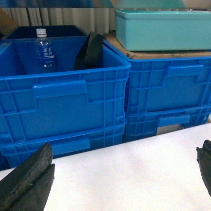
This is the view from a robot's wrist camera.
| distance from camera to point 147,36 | 19.6 inches |
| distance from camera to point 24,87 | 13.7 inches |
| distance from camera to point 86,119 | 16.7 inches |
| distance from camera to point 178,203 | 12.9 inches |
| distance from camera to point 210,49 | 21.3 inches |
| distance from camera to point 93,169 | 15.9 inches |
